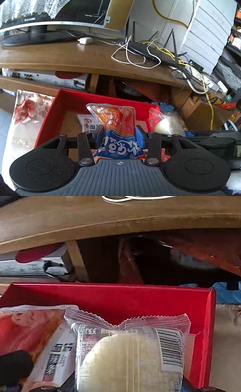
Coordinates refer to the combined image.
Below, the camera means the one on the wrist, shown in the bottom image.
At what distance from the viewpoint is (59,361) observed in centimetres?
27.6

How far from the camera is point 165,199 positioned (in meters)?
0.282

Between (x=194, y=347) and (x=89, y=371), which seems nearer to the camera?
(x=89, y=371)

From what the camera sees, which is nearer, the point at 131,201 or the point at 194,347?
the point at 194,347

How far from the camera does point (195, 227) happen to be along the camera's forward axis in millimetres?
252

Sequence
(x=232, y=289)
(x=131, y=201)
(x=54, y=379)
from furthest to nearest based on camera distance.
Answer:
(x=232, y=289) > (x=131, y=201) > (x=54, y=379)

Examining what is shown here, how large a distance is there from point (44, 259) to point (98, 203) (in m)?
0.127

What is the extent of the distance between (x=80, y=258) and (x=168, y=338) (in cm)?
25.5

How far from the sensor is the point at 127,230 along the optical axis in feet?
0.885

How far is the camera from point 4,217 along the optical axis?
16.04 inches

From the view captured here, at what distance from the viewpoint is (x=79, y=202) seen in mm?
346

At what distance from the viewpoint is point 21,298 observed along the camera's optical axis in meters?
0.345

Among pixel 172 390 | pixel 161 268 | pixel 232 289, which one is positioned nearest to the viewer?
pixel 172 390

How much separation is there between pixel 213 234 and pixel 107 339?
293mm

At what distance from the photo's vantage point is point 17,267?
0.410m

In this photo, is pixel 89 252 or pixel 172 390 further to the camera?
pixel 89 252

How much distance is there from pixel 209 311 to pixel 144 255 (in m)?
0.179

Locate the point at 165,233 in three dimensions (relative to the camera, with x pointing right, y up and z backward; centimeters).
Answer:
(6.9, 9.3, -36.1)

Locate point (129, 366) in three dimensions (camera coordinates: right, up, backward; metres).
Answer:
(0.004, -0.034, -0.112)

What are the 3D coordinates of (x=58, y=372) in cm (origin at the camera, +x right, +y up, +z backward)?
(-7.2, -8.9, -26.5)

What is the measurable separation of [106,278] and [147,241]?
3.48 inches

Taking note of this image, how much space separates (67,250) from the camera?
1.226 ft

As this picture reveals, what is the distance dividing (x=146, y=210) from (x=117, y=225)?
3.9 cm
